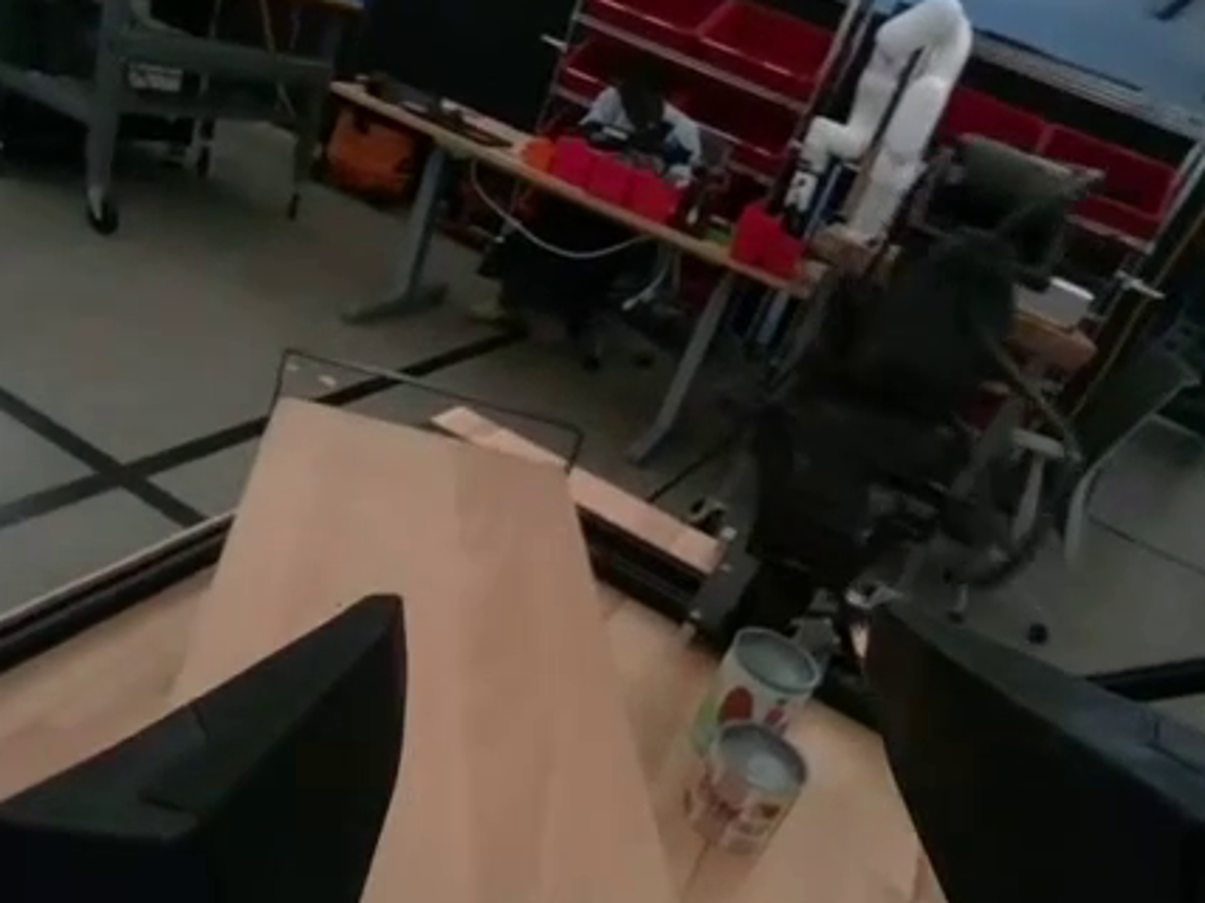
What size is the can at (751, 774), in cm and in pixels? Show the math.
True span ≈ 8.2 cm
Opposite edges: (709, 841), (777, 734)
Apparent span = √((777 - 709)² + (841 - 734)²) = 127 px
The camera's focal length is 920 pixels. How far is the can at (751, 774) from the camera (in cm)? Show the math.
Depth = focal length · true span / apparent span = 920 · 8.2 / 127 = 59.4 cm
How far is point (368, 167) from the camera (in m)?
4.69
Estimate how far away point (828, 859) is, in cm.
61.3
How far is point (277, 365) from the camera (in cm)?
297.7
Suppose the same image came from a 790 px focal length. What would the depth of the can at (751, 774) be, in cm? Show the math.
Depth = focal length · true span / apparent span = 790 · 8.2 / 127 = 51.0 cm
